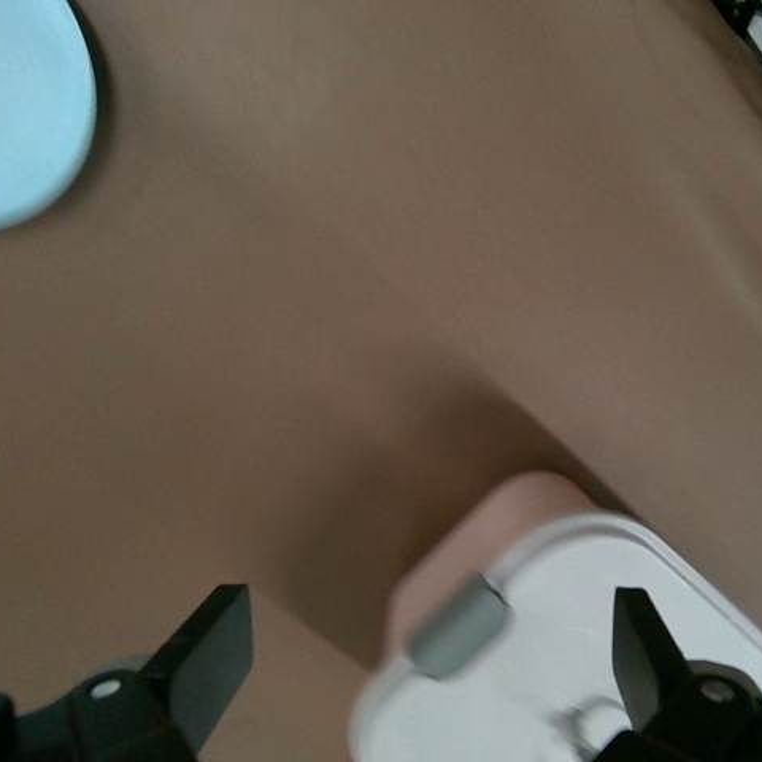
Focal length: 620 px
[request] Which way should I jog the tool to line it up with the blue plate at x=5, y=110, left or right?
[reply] left
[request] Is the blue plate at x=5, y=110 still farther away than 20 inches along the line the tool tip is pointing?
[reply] no
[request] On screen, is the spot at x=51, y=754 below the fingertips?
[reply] yes
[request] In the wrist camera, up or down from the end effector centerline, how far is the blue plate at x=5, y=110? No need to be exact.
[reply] up by 9 inches
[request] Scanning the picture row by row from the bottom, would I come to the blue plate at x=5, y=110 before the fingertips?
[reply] no
